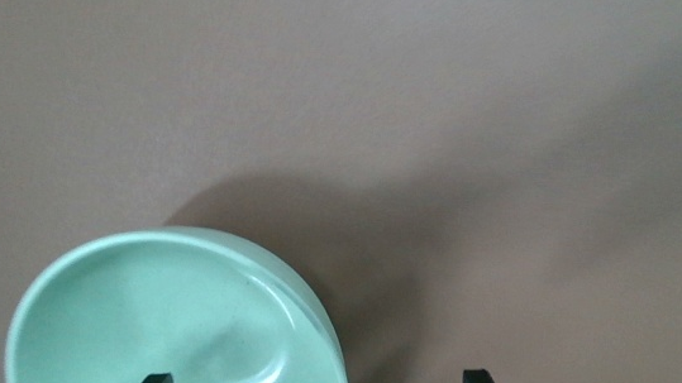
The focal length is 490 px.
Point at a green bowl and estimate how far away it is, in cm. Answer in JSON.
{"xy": [191, 303], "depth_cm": 21.0}
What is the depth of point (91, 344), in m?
0.193
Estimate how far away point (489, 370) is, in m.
0.225
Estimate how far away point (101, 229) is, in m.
0.226
